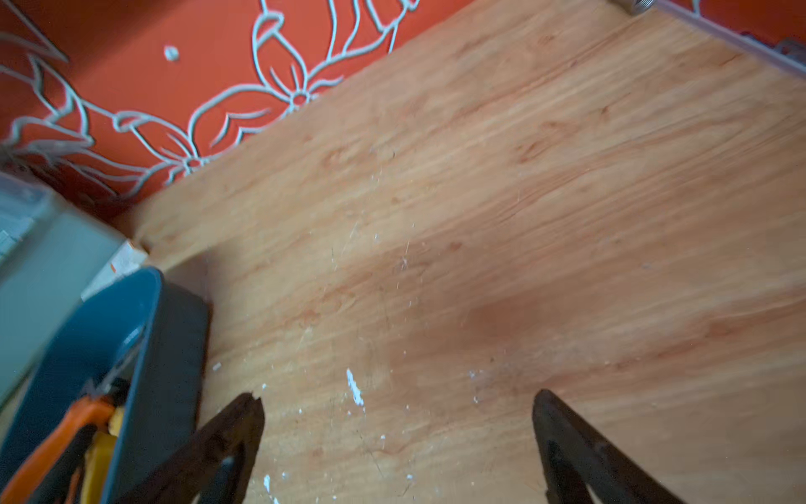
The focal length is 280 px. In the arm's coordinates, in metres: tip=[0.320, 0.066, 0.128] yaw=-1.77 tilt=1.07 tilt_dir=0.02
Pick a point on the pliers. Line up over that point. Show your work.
Pliers: pixel (82, 419)
Going straight down, the gripper lands at: (462, 424)
Gap right in the picture ≈ -0.329 m
Gap up in the picture ≈ 0.002 m
Picture right, in the arm's axes = (cos(yaw), sin(yaw)) = (cos(-1.77), sin(-1.77)) = (-0.198, -0.980)
Picture up, in the arm's axes = (-sin(yaw), cos(yaw)) = (0.980, -0.198)
Move = gap right × picture right + gap up × picture up = -0.329 × (-0.198, -0.980) + 0.002 × (0.980, -0.198) = (0.067, 0.322) m
Target = tip + move = (0.320, 0.066) + (0.067, 0.322) = (0.387, 0.388) m
Length of the move = √(0.067² + 0.322²) = 0.329 m
Lined up to begin with (within 0.02 m)? 0.329 ≥ 0.02, so no
